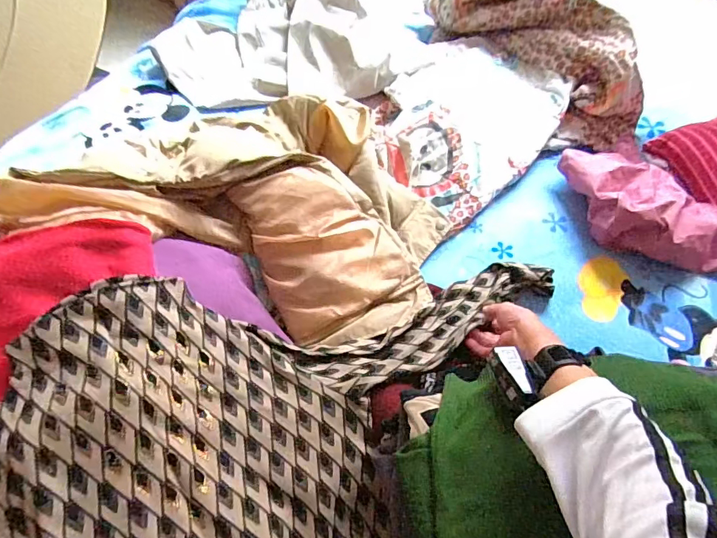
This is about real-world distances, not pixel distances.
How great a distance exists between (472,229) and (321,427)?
1.444ft

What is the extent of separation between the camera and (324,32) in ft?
3.117

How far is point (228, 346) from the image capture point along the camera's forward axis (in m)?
0.584

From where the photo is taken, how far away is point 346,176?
2.304 feet

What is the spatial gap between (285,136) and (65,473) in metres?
0.537

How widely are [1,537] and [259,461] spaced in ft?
0.801

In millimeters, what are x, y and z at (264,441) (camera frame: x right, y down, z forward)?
(-111, 207, 540)

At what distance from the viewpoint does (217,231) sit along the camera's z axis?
662 millimetres

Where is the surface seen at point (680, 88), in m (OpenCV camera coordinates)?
(0.827, -0.460, 1.183)

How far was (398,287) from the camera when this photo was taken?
68.7 centimetres

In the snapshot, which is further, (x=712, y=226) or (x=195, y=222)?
(x=712, y=226)

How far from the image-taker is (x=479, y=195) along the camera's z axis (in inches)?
31.50

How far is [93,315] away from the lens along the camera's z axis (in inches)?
20.66

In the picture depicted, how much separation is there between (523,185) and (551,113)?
151 mm

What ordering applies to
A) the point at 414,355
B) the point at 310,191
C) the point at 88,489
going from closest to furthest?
the point at 88,489, the point at 414,355, the point at 310,191

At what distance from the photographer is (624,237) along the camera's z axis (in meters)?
0.737

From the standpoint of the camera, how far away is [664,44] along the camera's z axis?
120.4cm

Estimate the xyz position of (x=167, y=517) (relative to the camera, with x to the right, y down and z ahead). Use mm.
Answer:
(-198, 259, 470)

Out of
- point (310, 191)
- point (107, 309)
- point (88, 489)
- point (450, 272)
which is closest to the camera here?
point (88, 489)

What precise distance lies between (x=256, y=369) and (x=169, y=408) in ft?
0.360

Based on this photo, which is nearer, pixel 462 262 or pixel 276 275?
pixel 276 275

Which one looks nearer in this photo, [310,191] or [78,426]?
[78,426]

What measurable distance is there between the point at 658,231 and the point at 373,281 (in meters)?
0.458
